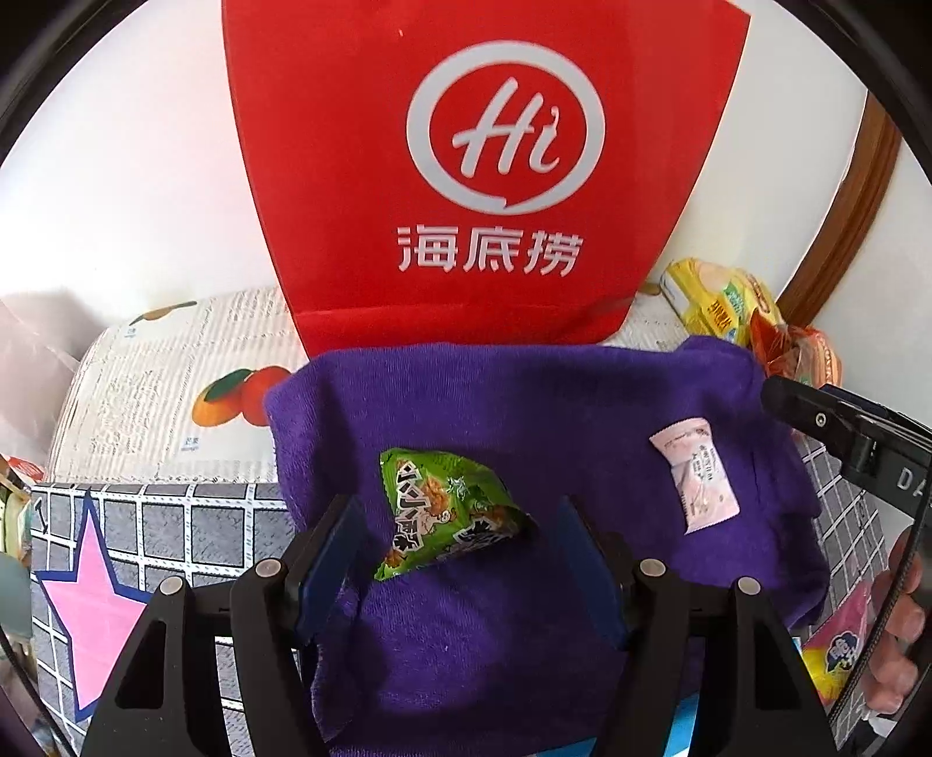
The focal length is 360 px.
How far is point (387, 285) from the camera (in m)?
0.18
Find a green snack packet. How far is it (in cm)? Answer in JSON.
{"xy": [449, 513], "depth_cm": 14.1}
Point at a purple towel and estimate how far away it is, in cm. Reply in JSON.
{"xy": [525, 408], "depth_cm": 20.9}
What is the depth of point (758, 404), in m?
0.21
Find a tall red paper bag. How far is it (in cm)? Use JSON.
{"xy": [484, 175], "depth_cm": 13.2}
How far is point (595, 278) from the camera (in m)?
0.19
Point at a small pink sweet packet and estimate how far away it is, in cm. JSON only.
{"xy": [696, 490], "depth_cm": 18.2}
